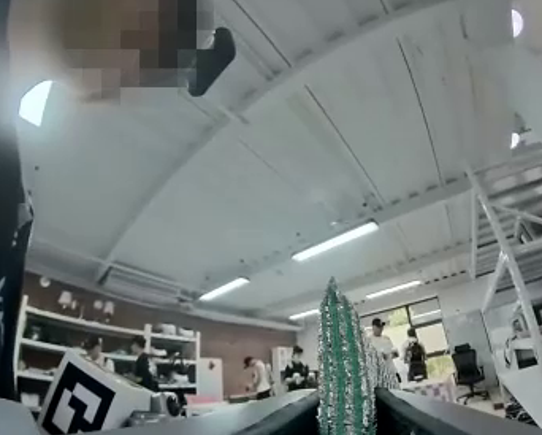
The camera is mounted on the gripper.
Query: Report the depth value at point (x=339, y=210). Use meters. Roughly is fine. Digits only.
Result: 3.0
Query: Say which is more distant from the camera: point (x=171, y=318) or point (x=351, y=113).
Result: point (x=171, y=318)
Query: What's the camera's distance to point (x=156, y=242) (meters)? Roughly is fine. Digits only.
Result: 3.6
